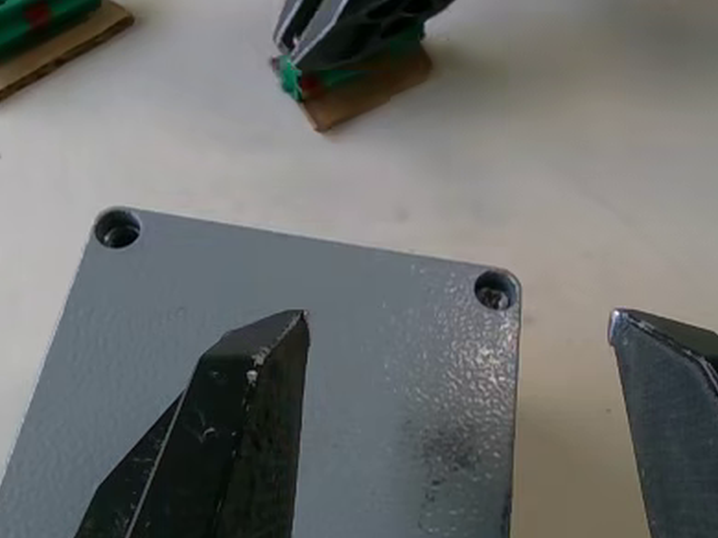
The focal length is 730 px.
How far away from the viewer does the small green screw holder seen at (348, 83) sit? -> 8.4 inches
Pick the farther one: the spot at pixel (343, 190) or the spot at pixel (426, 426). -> the spot at pixel (343, 190)
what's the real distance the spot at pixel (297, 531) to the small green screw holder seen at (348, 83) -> 5.5 inches
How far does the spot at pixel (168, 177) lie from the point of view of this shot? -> 7.8 inches
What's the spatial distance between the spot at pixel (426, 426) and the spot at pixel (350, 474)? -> 0.6 inches
